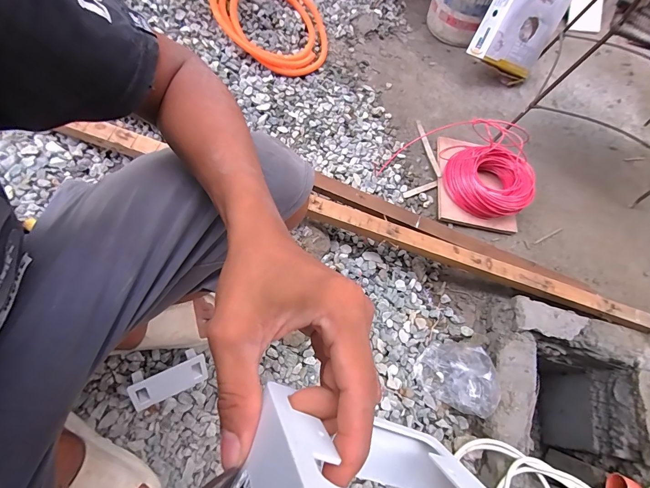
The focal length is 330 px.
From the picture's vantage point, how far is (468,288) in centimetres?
89.5

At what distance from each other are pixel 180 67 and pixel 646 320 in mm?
1144

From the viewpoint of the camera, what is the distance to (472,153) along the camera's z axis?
91.0 cm

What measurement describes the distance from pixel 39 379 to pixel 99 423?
338 mm

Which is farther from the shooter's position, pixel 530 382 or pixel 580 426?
pixel 580 426

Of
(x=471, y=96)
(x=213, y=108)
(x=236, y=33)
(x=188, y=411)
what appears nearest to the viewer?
(x=213, y=108)

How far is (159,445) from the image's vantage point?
561 mm

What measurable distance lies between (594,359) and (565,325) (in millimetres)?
116

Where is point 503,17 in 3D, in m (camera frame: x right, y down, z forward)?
(0.545, -0.689, 1.019)

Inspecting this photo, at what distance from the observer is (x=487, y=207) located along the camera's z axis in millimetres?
907

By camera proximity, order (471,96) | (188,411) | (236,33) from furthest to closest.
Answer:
(471,96) > (236,33) > (188,411)

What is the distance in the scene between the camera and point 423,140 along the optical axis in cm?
107.2

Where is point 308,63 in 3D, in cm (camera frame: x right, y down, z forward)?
(-5.5, -61.8, 114.4)

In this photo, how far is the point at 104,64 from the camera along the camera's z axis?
0.240 m

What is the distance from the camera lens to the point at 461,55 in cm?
126.8

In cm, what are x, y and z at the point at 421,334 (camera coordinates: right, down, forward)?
(23.4, 21.9, 81.4)

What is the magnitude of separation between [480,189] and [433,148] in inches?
9.89

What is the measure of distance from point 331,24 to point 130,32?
121.4 cm

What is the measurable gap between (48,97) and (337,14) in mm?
1309

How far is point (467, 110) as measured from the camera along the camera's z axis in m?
1.162

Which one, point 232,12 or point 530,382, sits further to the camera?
point 232,12

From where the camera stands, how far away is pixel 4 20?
186mm

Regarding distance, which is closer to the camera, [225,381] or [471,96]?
[225,381]
